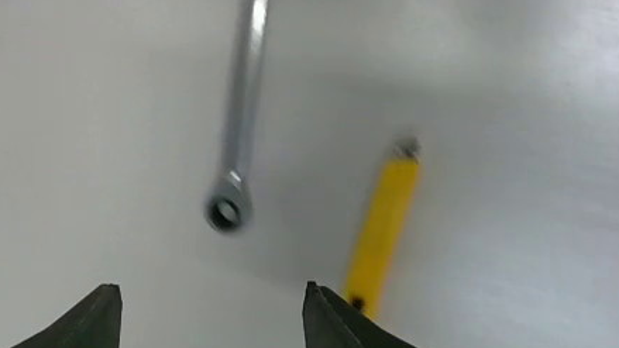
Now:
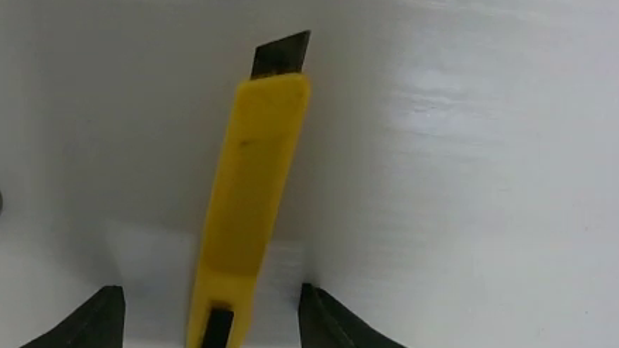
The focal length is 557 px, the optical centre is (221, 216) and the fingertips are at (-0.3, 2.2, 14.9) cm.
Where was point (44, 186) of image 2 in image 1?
[277, 211]
